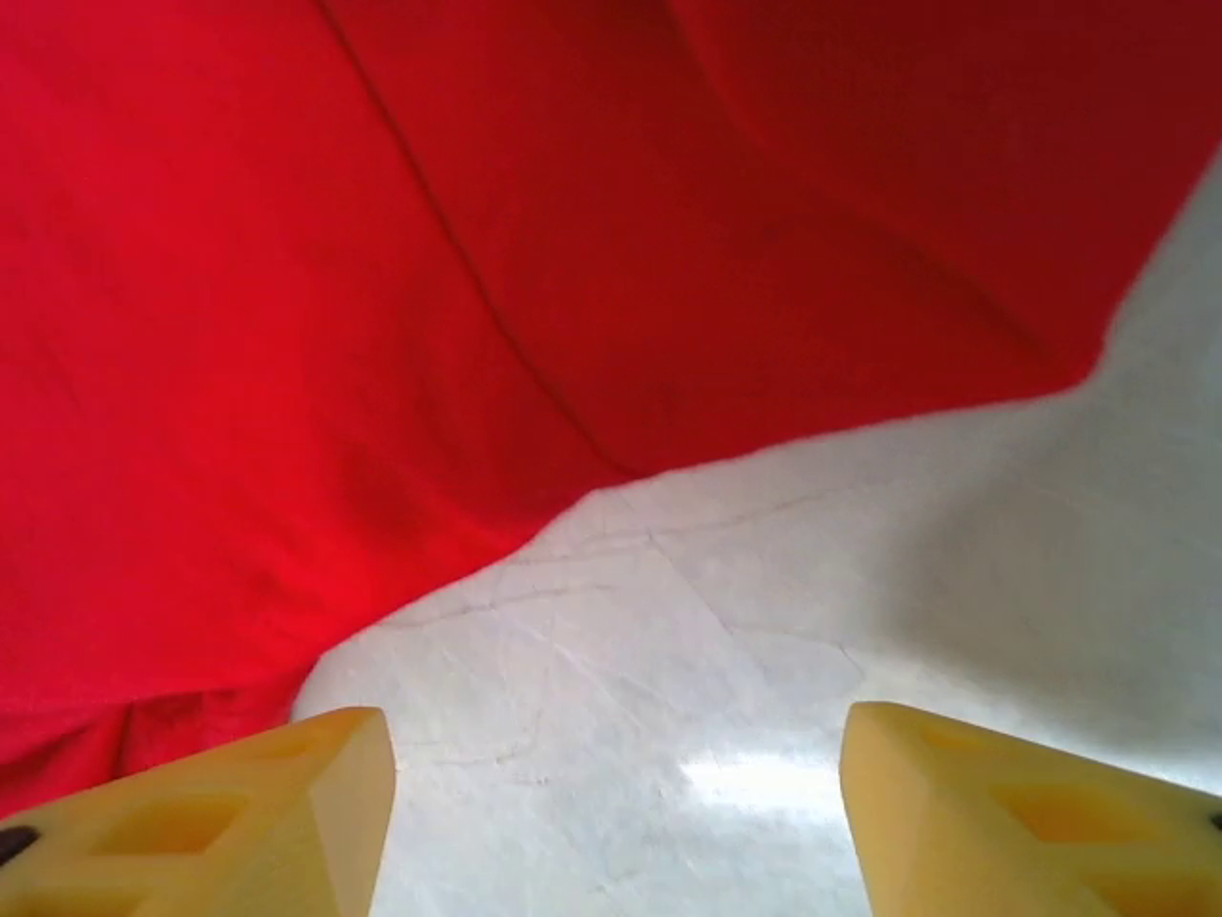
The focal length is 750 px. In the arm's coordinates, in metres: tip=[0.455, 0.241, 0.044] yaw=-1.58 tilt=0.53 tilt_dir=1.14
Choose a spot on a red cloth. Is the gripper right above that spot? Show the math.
Red cloth: pixel (371, 277)
Where the gripper would land: (704, 639)
Offset right in the image ≈ -0.060 m
Offset up in the image ≈ 0.056 m
Image right, in the arm's axes = (cos(yaw), sin(yaw)) = (cos(-1.58), sin(-1.58)) = (-0.009, -1.000)
Image up, in the arm's axes = (-sin(yaw), cos(yaw)) = (1.000, -0.009)
Move = offset right × image right + offset up × image up = -0.060 × (-0.009, -1.000) + 0.056 × (1.000, -0.009) = (0.057, 0.059) m
Goal = tip + move = (0.455, 0.241) + (0.057, 0.059) = (0.512, 0.300) m
Distance to move = √(0.057² + 0.059²) = 0.082 m
Lined up (within 0.02 m)? 0.082 ≥ 0.02, so no
